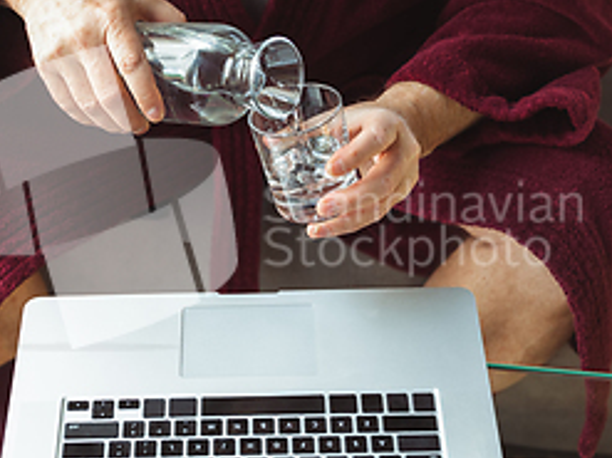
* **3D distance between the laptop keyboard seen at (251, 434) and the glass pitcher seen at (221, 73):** 26 centimetres.
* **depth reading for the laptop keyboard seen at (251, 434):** 97 centimetres.
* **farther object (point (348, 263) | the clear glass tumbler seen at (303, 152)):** Point (348, 263).
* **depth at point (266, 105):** 103 centimetres.
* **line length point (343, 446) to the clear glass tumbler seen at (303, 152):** 21 centimetres.
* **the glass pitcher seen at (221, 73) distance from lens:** 105 centimetres.
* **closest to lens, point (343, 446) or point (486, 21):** Point (343, 446).
